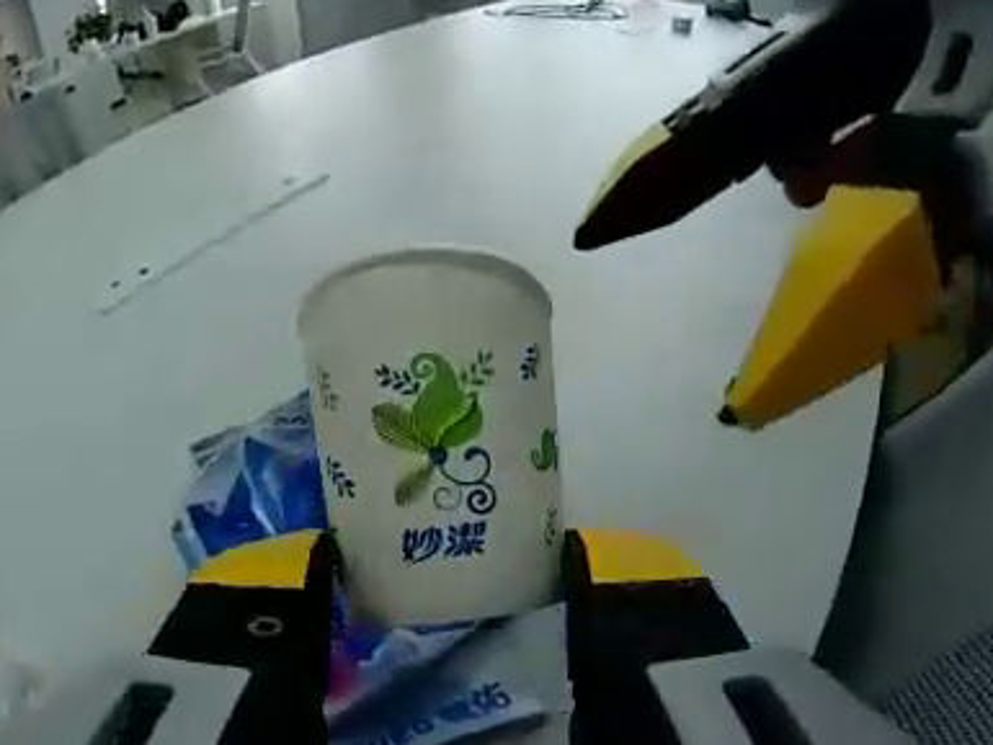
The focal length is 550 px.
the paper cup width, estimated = 52 mm
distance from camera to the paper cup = 110 mm
